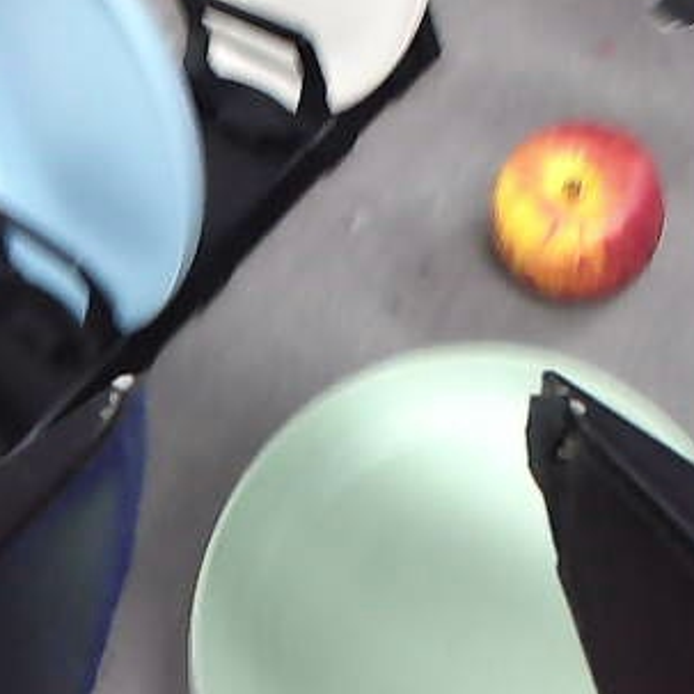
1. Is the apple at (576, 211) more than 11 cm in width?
Nope.
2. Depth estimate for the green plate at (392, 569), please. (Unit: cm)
Roughly 41.0 cm.
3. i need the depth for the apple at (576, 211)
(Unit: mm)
Roughly 421 mm.
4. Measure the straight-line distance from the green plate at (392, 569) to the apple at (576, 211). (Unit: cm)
Roughly 16.0 cm.
